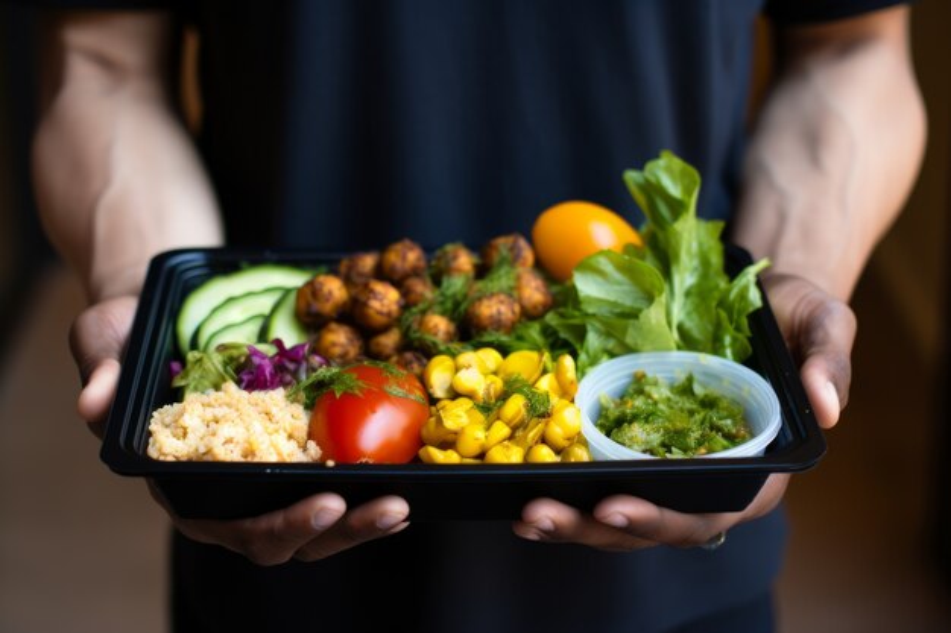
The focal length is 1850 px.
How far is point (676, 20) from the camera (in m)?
0.756
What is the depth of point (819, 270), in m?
0.766
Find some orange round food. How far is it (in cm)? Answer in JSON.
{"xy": [578, 236], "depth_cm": 70.6}
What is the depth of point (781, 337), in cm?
66.9
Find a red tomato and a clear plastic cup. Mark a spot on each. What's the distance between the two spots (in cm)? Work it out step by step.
Red tomato: pixel (371, 418), depth ~ 62.1 cm
Clear plastic cup: pixel (672, 374), depth ~ 66.9 cm
Offset in the image plane ~ 10.7 cm
Depth offset = 66.9 - 62.1 = 4.8 cm
Straight-line distance = sqrt(offset in the image plane**2 + depth offset**2) = sqrt(10.7**2 + 4.8**2) = 11.7 cm
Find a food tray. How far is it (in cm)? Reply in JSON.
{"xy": [417, 477], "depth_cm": 59.4}
